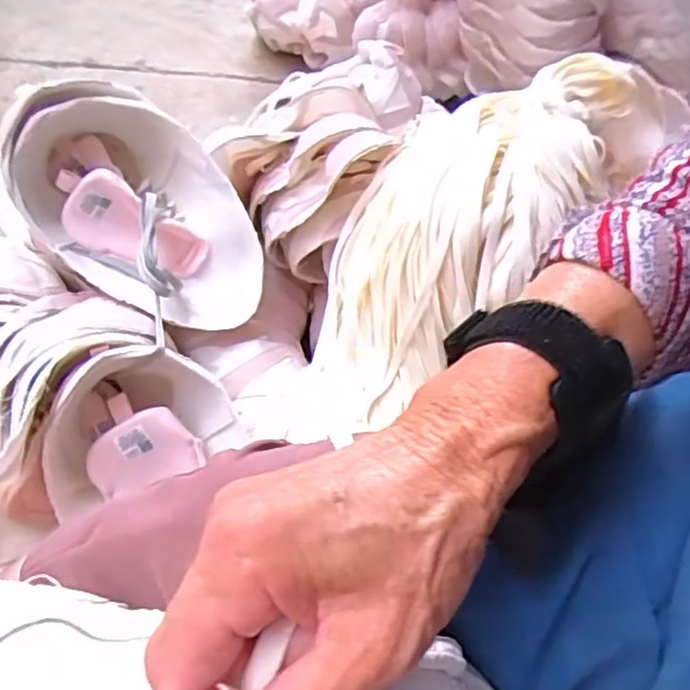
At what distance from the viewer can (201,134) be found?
3.840ft

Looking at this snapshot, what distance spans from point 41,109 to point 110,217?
10.4cm

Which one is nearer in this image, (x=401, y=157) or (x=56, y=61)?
(x=401, y=157)

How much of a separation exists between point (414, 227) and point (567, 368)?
0.320 meters

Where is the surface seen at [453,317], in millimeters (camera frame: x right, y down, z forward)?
(84, -22, 526)

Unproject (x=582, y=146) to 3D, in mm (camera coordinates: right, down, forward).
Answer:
(179, -150, 512)

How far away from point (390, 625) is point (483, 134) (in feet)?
1.429

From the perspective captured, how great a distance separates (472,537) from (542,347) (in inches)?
2.49

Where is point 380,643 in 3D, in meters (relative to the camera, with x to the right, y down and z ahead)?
(0.009, 0.078, 0.178)

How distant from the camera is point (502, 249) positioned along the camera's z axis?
50.0 cm

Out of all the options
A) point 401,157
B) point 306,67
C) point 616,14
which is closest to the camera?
point 401,157

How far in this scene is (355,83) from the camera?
2.736 ft

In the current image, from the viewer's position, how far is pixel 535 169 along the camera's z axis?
50.7cm

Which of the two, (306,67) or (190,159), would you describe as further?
(306,67)

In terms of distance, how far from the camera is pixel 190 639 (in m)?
0.176

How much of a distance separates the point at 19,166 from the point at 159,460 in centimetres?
28.3

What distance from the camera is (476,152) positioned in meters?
0.526

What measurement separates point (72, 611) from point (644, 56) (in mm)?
1093

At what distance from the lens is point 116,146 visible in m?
0.653

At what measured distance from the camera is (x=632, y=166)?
60.8 cm

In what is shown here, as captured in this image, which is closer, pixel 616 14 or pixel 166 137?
pixel 166 137

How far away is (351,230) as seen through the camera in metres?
0.600

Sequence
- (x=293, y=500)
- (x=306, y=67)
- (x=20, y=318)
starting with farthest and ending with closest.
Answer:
(x=306, y=67)
(x=20, y=318)
(x=293, y=500)
